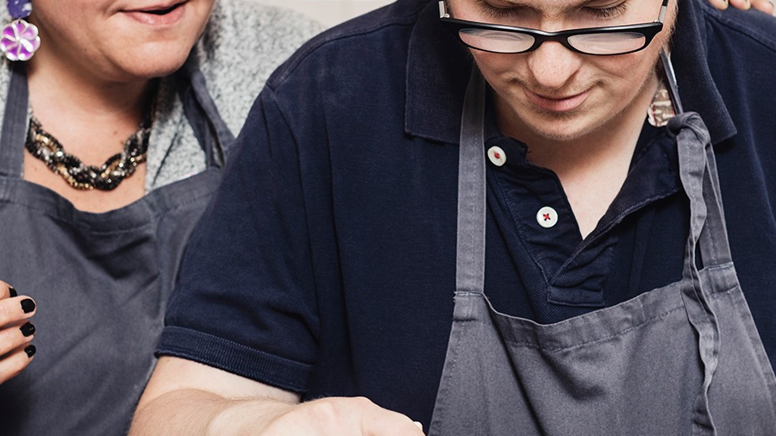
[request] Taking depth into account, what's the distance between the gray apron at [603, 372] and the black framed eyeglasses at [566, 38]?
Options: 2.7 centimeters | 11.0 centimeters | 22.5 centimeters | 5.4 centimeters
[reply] 22.5 centimeters
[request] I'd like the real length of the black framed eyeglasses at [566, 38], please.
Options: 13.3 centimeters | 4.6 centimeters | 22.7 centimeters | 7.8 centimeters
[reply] 13.3 centimeters
